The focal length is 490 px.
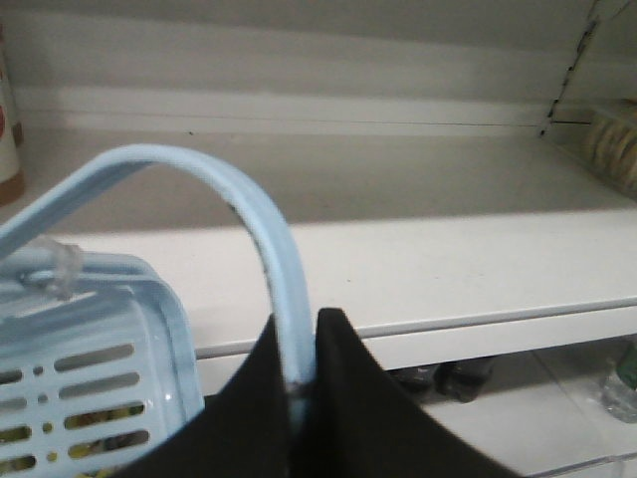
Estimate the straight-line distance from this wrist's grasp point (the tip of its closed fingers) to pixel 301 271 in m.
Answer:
0.025

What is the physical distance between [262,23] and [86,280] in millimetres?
423

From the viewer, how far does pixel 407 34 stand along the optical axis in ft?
1.989

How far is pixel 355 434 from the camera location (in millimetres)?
73

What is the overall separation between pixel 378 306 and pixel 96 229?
0.792 feet

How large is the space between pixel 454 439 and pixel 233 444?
0.102ft

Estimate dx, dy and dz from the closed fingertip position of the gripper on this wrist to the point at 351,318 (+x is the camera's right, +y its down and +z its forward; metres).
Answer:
(0.032, 0.047, 0.255)

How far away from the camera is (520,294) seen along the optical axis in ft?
1.415

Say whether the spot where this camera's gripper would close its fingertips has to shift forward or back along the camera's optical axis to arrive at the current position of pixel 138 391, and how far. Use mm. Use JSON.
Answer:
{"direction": "forward", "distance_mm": 144}

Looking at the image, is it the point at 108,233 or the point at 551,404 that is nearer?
the point at 108,233

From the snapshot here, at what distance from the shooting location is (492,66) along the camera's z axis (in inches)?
25.95

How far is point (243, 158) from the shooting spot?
55.3 cm

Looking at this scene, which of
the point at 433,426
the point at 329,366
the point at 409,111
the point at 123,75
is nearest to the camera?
the point at 433,426

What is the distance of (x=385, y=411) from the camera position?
0.078 m

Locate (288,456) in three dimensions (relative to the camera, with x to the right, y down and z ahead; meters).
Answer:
(-0.003, 0.037, 0.076)

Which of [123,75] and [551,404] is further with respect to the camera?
[551,404]

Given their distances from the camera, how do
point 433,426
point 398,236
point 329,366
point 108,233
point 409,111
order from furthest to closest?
1. point 409,111
2. point 398,236
3. point 108,233
4. point 329,366
5. point 433,426

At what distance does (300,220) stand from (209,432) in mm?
400

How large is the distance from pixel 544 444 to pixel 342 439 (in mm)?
671

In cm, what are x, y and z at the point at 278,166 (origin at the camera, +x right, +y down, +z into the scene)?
(-3.5, -5.6, 55.2)

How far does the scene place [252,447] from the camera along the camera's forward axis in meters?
0.068

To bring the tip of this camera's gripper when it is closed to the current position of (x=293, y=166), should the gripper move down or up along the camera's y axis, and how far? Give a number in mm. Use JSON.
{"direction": "up", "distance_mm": 87}

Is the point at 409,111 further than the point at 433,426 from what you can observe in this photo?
Yes

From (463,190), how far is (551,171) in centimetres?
17.1

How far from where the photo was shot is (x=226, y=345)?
1.122ft

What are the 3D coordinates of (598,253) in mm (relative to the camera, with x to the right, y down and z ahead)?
(295, 37, 507)

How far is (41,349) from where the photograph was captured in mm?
261
